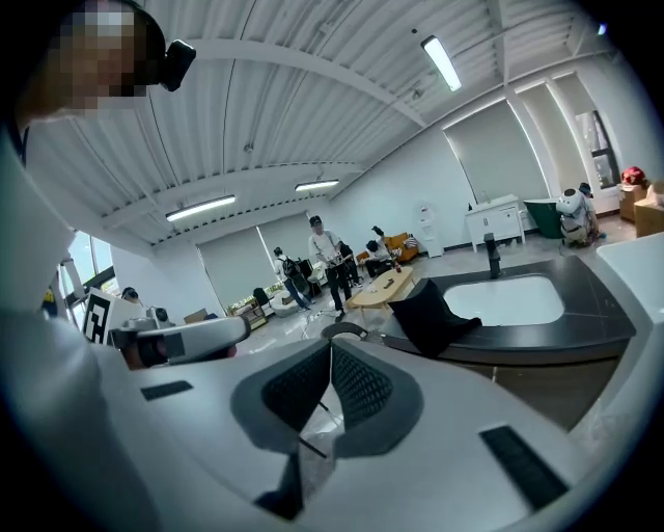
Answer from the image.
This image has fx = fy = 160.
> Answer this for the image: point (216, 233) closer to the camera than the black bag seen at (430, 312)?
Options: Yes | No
No
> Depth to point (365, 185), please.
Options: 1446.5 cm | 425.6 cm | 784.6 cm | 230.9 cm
425.6 cm
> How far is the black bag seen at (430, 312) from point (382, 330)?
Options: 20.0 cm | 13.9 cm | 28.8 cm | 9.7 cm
20.0 cm
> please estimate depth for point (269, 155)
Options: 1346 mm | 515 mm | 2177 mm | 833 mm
2177 mm
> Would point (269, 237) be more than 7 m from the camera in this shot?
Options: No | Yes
No
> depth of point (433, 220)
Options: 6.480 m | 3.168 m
3.168 m
